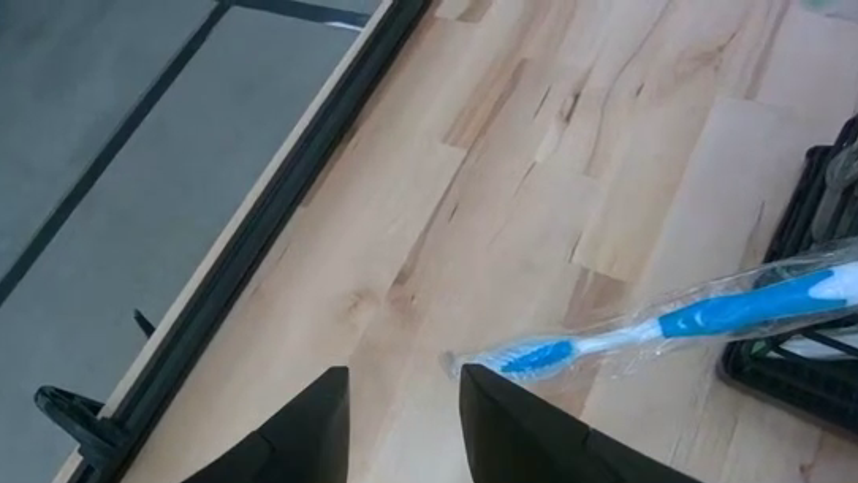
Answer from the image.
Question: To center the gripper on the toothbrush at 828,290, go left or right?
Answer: Right.

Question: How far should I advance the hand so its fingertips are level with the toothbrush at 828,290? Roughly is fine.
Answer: 0.06 m.

